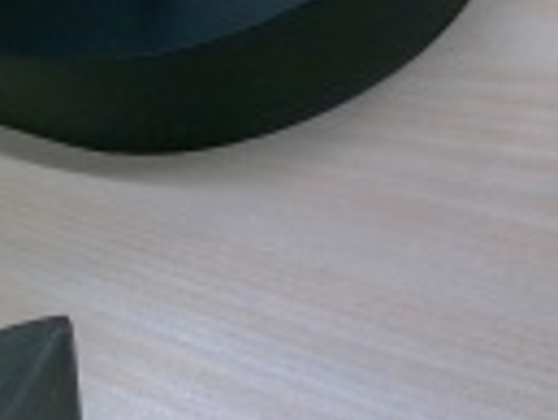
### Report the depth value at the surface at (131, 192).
0.220m

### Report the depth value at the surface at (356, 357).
0.173m

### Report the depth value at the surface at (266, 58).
0.204m

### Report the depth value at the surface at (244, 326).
0.186m

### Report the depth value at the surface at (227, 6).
0.253m

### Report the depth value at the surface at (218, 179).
0.214m

